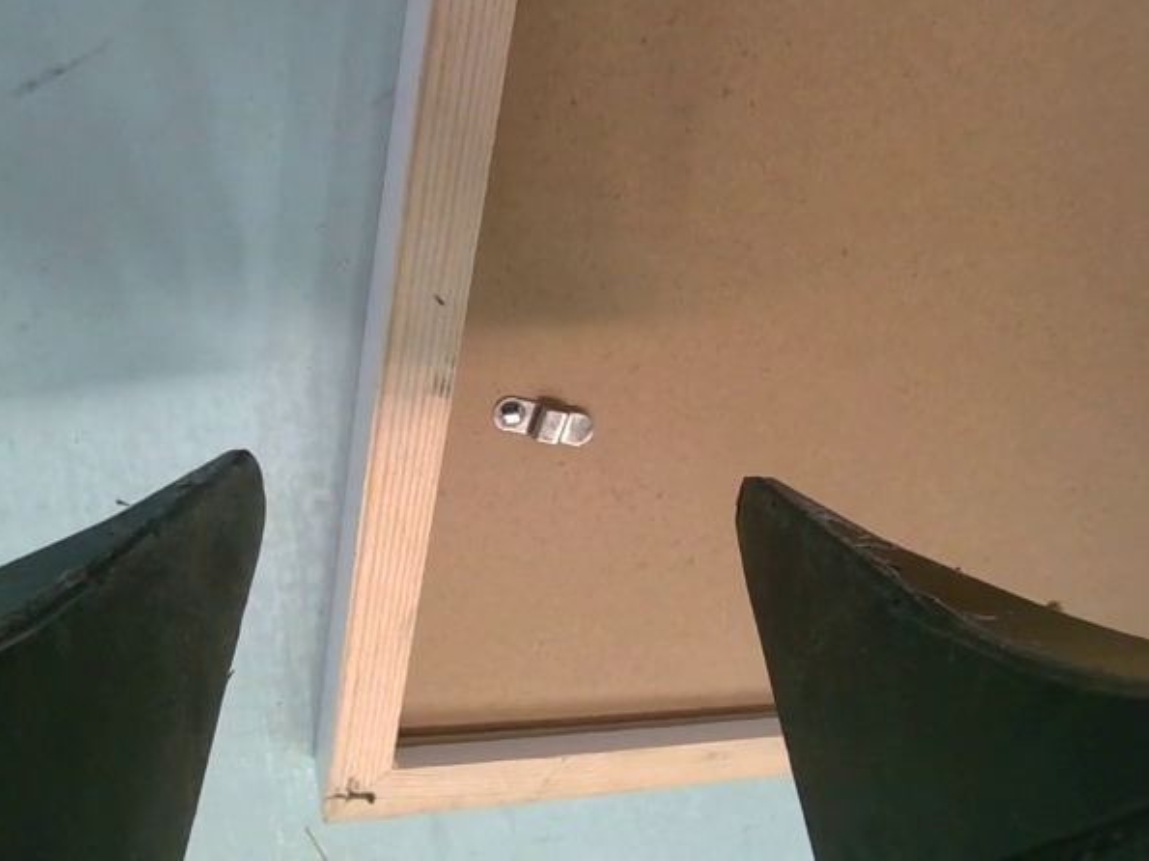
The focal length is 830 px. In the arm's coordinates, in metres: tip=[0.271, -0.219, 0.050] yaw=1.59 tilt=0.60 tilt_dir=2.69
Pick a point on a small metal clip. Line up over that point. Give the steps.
Small metal clip: pixel (549, 421)
Where the gripper would land: (456, 439)
Error right in the picture ≈ 0.027 m
Error up in the picture ≈ -0.006 m (as if seen from straight overhead; perspective puts the point's pixel above the landing spot)
Picture right, in the arm's axes = (cos(yaw), sin(yaw)) = (cos(1.59), sin(1.59)) = (-0.019, 1.000)
Picture up, in the arm's axes = (-sin(yaw), cos(yaw)) = (-1.000, -0.019)
Move = error right * picture right + error up * picture up = 0.027 * (-0.019, 1.000) + (-0.006) * (-1.000, -0.019) = (0.005, 0.027) m
Target = tip + move = (0.271, -0.219) + (0.005, 0.027) = (0.276, -0.192) m
Distance to move = sqrt(0.005^2 + 0.027^2) = 0.027 m
Already lined up (within 0.02 m)? 0.027 >= 0.02, so no
